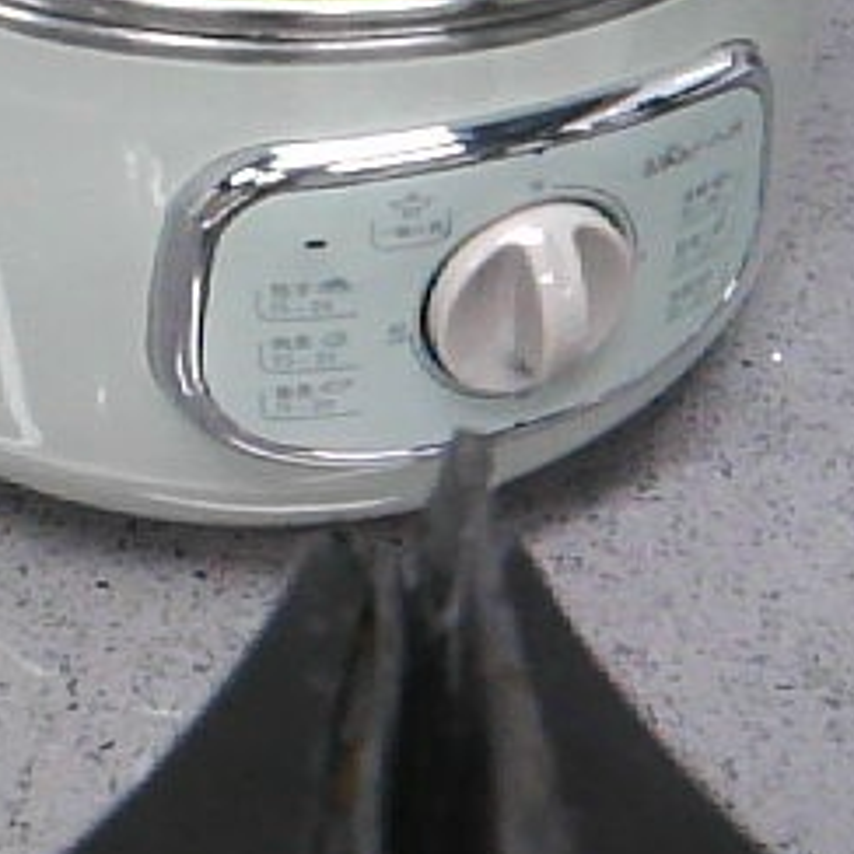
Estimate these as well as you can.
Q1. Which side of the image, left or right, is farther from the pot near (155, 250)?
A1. right

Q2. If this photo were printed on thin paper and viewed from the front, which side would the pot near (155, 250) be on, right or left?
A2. left

